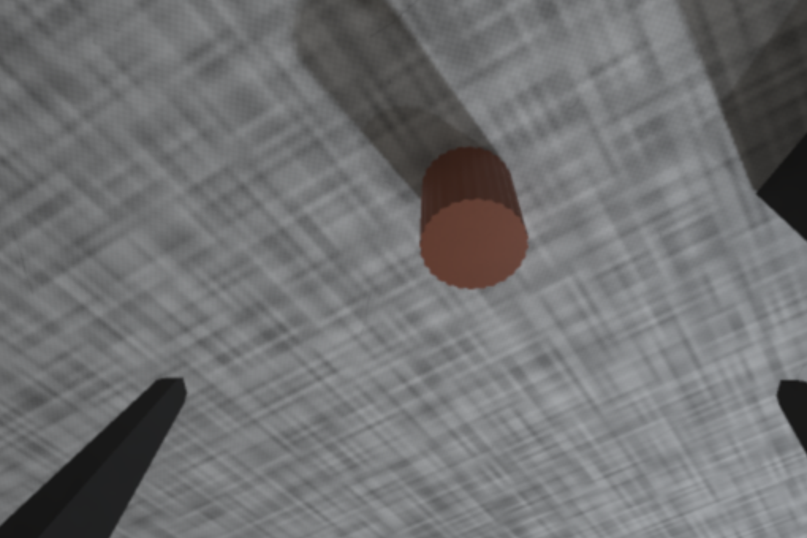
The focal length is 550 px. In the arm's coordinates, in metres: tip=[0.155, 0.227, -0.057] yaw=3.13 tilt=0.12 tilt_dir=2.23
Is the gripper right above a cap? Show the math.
Cap: pixel (470, 219)
Going straight down, the gripper lands at: (465, 242)
Gap right in the picture ≈ 0.001 m
Gap up in the picture ≈ 0.006 m
Picture right, in the arm's axes = (cos(yaw), sin(yaw)) = (cos(3.13), sin(3.13)) = (-1.000, 0.012)
Picture up, in the arm's axes = (-sin(yaw), cos(yaw)) = (-0.012, -1.000)
Move = gap right × picture right + gap up × picture up = 0.001 × (-1.000, 0.012) + 0.006 × (-0.012, -1.000) = (-0.001, -0.006) m
Goal = tip + move = (0.155, 0.227) + (-0.001, -0.006) = (0.154, 0.221) m
Length of the move = √((-0.001)² + (-0.006)²) = 0.006 m
Lined up (within 0.02 m)? 0.006 < 0.02, so yes
